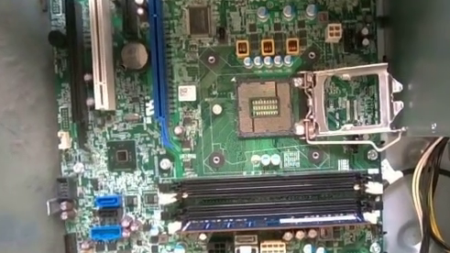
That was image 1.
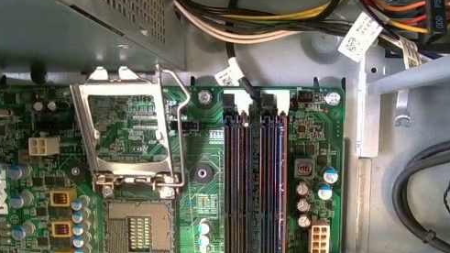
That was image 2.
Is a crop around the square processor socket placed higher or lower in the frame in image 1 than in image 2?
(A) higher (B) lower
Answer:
A
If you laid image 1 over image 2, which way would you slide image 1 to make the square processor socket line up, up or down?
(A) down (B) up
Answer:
A
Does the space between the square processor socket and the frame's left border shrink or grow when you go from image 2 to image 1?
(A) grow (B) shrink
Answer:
A
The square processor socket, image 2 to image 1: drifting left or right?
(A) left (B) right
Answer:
B
